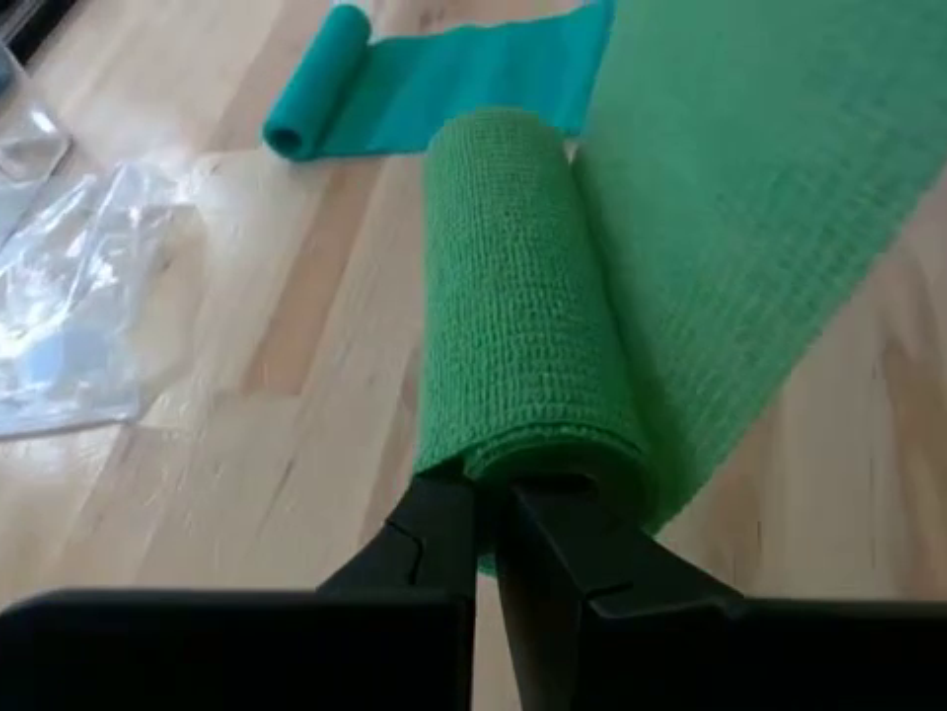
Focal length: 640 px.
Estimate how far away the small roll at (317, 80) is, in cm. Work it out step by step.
Real size ≈ 2.8 cm
Opposite edges: (297, 70), (342, 94)
Size in the image = √((342 - 297)² + (94 - 70)²) = 51 px
Distance = focal length × real size / size in the image = 640 × 2.8 / 51 = 35.1 cm
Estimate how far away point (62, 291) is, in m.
0.36
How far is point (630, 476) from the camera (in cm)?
9.3
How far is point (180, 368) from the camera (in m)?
0.30
